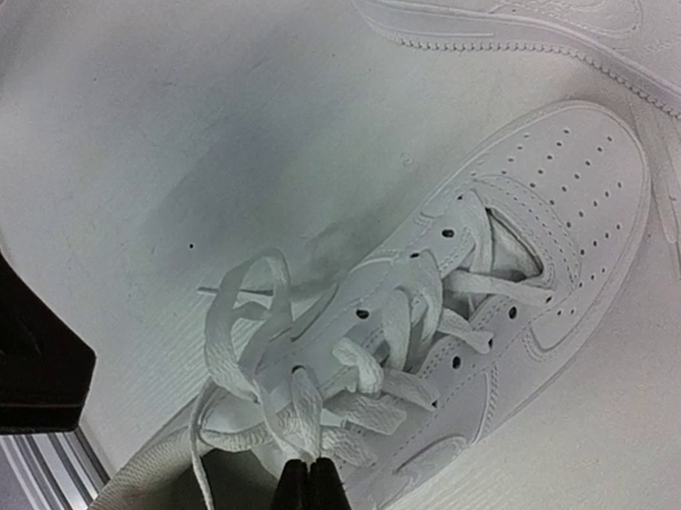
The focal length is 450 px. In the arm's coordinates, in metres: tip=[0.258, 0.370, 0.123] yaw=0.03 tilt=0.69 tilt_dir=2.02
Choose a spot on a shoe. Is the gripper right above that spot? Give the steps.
Shoe: at (465, 315)
Spot straight below the gripper: (346, 446)
Gap right in the picture ≈ 0.032 m
Gap up in the picture ≈ 0.036 m
Picture right, in the arm's axes = (cos(yaw), sin(yaw)) = (cos(0.03), sin(0.03)) = (1.000, 0.030)
Picture up, in the arm's axes = (-sin(yaw), cos(yaw)) = (-0.030, 1.000)
Move = gap right · picture right + gap up · picture up = 0.032 · (1.000, 0.030) + 0.036 · (-0.030, 1.000) = (0.031, 0.037) m
Goal = tip + move = (0.258, 0.370) + (0.031, 0.037) = (0.289, 0.407) m
Length of the move = √(0.031² + 0.037²) = 0.048 m
Lined up (within 0.02 m)? 0.048 ≥ 0.02, so no
